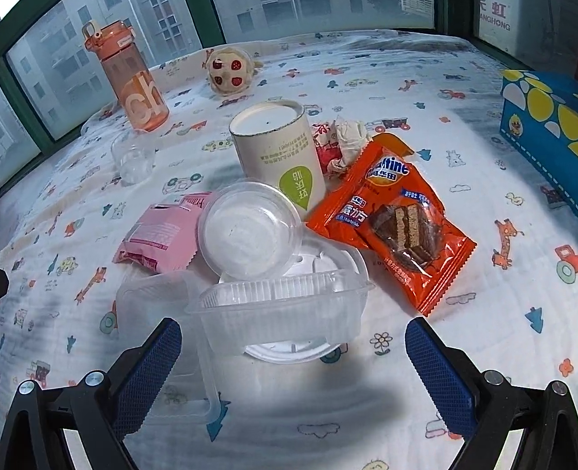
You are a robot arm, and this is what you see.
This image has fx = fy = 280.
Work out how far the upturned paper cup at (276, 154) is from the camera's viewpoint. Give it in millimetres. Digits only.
171
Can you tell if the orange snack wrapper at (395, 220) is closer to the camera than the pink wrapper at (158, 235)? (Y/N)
Y
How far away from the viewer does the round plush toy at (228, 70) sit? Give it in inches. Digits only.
15.0
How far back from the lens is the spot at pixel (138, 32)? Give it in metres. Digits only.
0.469
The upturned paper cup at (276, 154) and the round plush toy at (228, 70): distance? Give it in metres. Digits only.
0.312
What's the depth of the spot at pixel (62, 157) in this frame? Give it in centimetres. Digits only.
53.2
